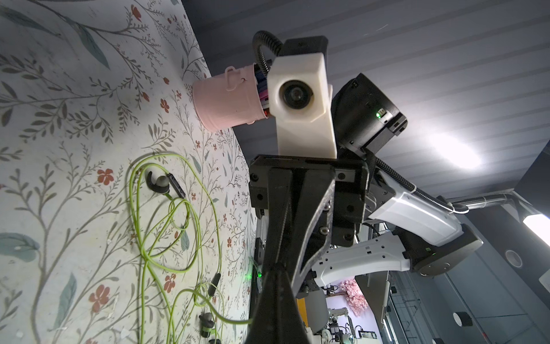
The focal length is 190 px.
Set the gripper width for the pink cup: how wide is it? -> 11 centimeters
What's the depth to the wired earphones? -> 21 centimeters
